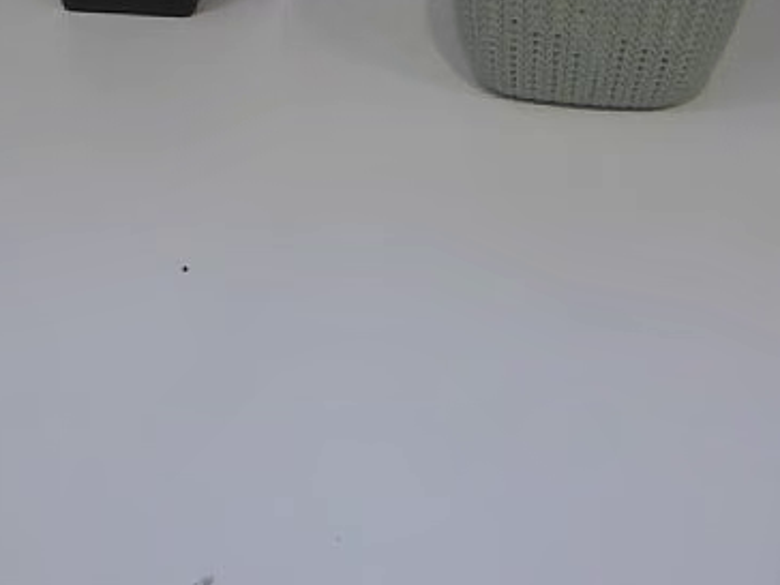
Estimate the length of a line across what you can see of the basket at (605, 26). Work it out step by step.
Real size ≈ 13.1 cm
Edge pixels: (459, 30), (733, 30)
Apparent size = 733 - 459 = 274 px
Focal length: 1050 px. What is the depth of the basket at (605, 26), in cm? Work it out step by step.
Distance = focal length · real size / apparent size = 1050 · 13.1 / 274 = 50.2 cm
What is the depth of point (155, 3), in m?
0.58
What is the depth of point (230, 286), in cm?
45.7
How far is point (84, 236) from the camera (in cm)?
47.6
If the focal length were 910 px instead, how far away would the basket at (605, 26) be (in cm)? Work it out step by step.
Distance = focal length · real size / apparent size = 910 · 13.1 / 274 = 43.5 cm
